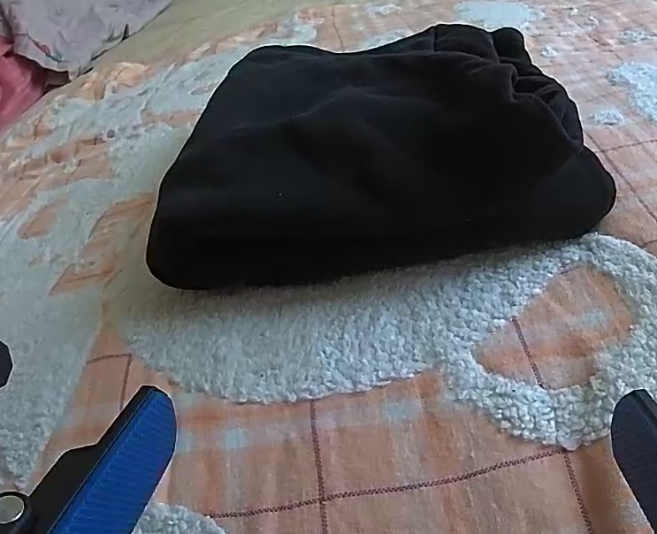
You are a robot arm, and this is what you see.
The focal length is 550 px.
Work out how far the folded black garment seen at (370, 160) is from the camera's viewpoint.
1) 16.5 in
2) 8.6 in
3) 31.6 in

2

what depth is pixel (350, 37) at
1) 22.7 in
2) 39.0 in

1

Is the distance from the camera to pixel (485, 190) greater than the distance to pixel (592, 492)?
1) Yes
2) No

1

